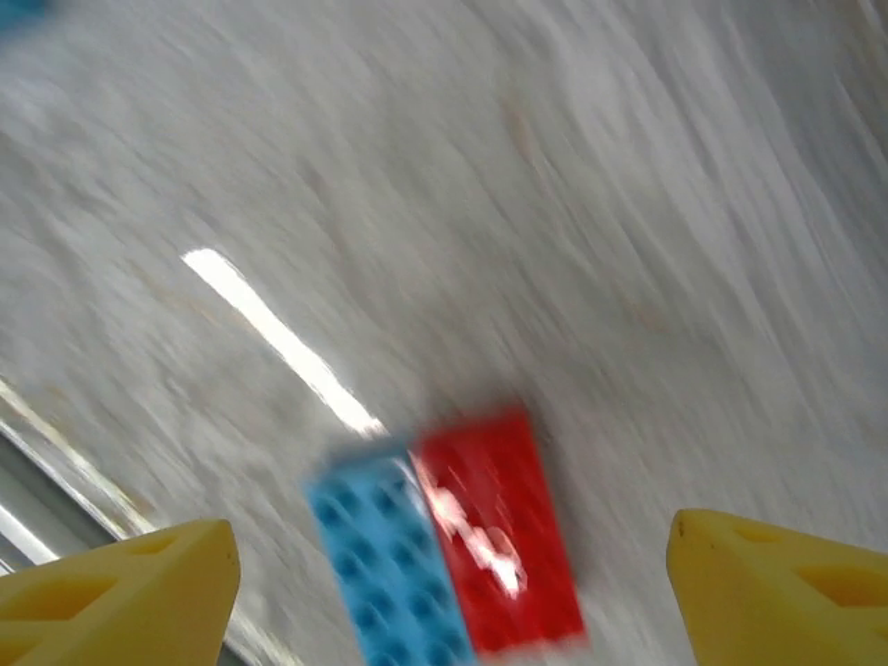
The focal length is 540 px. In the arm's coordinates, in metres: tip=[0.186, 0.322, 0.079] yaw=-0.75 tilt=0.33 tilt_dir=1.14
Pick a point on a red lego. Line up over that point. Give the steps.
Red lego: at (502, 533)
Spot straight below the gripper: (469, 447)
Error right in the image ≈ 0.008 m
Error up in the image ≈ -0.024 m
Image right, in the arm's axes = (cos(yaw), sin(yaw)) = (cos(-0.75), sin(-0.75)) = (0.732, -0.682)
Image up, in the arm's axes = (-sin(yaw), cos(yaw)) = (0.682, 0.732)
Move = error right · image right + error up · image up = 0.008 · (0.732, -0.682) + (-0.024) · (0.682, 0.732) = (-0.011, -0.023) m
Goal = tip + move = (0.186, 0.322) + (-0.011, -0.023) = (0.175, 0.299) m
Distance to move = √((-0.011)² + (-0.023)²) = 0.025 m
Lined up to begin with (within 0.02 m)? 0.025 ≥ 0.02, so no
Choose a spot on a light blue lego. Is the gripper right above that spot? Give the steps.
Light blue lego: at (390, 562)
Spot straight below the gripper: (469, 447)
Error right in the image ≈ -0.022 m
Error up in the image ≈ -0.034 m
Image right, in the arm's axes = (cos(yaw), sin(yaw)) = (cos(-0.75), sin(-0.75)) = (0.732, -0.682)
Image up, in the arm's axes = (-sin(yaw), cos(yaw)) = (0.682, 0.732)
Move = error right · image right + error up · image up = -0.022 · (0.732, -0.682) + (-0.034) · (0.682, 0.732) = (-0.039, -0.010) m
Goal = tip + move = (0.186, 0.322) + (-0.039, -0.010) = (0.147, 0.312) m
Distance to move = √((-0.039)² + (-0.010)²) = 0.040 m
Lined up (within 0.02 m)? 0.040 ≥ 0.02, so no
